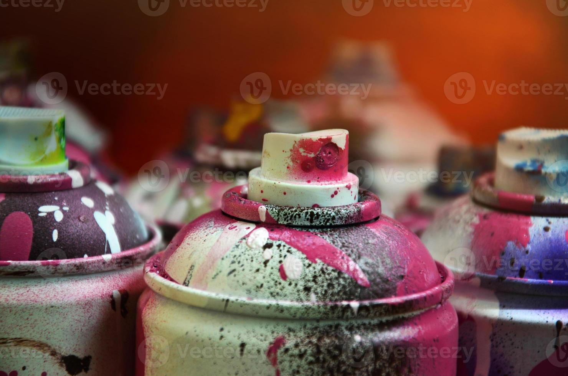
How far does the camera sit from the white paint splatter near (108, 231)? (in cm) Measured from the camera, the white paint splatter near (108, 231) is 22.8 cm away.
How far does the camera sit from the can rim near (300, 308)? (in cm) Measured from the camera, the can rim near (300, 308) is 18.8 cm away.
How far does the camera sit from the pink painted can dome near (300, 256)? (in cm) Measured from the camera, the pink painted can dome near (300, 256) is 19.4 cm away.
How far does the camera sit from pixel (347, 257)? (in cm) Measured from the camera, pixel (347, 257) is 19.5 cm away.
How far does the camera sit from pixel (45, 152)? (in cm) Measured from the camera, pixel (45, 152) is 23.4 cm away.
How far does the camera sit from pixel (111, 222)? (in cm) Measured from the camera, pixel (111, 222) is 23.0 cm away.
